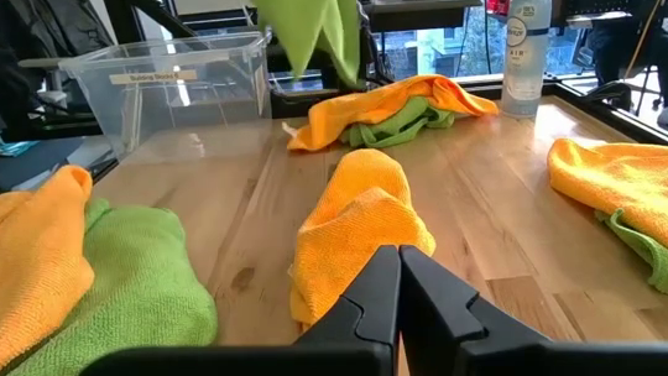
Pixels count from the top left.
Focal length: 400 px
Please report the distance between the lens and the small orange towel at x=359, y=223. Relative to the camera, the small orange towel at x=359, y=223 sits at a depth of 29.5 cm.
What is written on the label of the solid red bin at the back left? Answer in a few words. The bin is clear, not red; its label says "Building Blocks".
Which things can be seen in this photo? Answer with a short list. Orange and green cloths, a plastic bin, a bottle, a wooden tabletop, black gripper fingers
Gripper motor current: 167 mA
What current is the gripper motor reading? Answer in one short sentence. The gripper motor current is 167 mA.
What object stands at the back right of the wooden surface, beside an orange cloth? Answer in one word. Bottle
